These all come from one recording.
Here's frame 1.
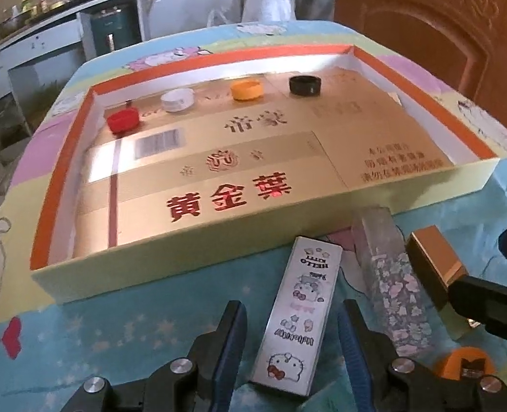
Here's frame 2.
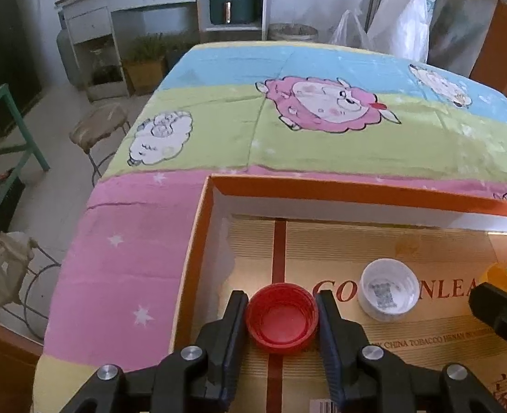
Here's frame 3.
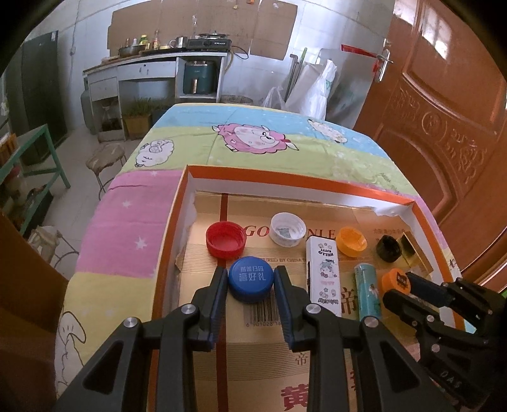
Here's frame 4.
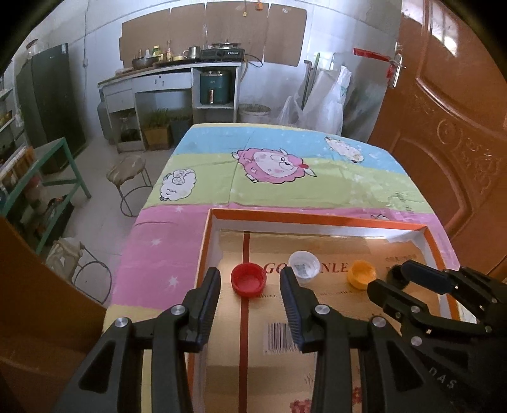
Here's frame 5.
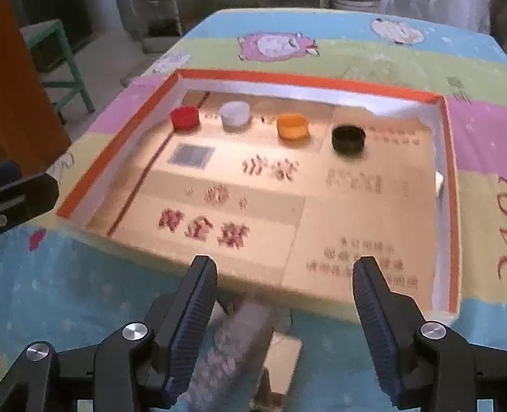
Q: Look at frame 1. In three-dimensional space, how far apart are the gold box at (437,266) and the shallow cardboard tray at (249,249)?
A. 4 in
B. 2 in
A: A
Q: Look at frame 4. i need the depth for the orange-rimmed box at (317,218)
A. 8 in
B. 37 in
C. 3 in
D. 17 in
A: A
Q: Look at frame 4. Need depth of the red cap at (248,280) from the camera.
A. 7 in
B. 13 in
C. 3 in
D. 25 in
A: A
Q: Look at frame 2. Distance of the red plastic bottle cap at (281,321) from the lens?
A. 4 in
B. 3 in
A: A
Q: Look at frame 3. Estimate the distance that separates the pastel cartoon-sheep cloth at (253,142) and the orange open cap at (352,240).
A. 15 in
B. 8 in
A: B
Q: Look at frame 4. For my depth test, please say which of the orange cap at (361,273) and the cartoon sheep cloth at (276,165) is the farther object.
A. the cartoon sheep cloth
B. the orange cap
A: A
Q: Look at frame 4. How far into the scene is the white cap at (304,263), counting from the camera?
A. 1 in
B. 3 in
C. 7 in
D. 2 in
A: C
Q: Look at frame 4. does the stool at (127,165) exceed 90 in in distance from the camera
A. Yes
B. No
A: B
